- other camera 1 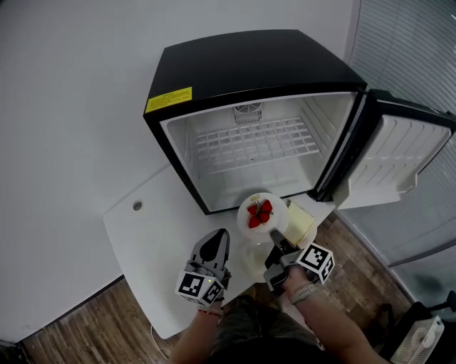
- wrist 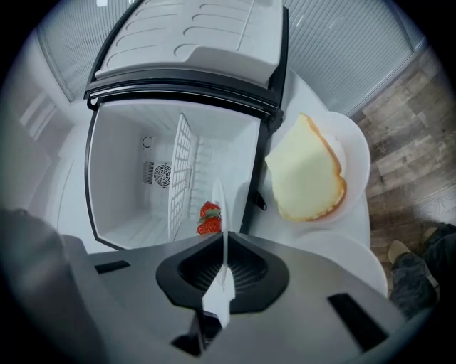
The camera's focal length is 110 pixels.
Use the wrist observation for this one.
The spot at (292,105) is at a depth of 179 millimetres.
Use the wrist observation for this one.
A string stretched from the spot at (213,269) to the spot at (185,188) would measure 369 millimetres.
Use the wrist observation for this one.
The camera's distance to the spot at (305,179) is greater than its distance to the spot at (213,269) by 25 millimetres.
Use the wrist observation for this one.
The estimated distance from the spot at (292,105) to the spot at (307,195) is 195 millimetres.
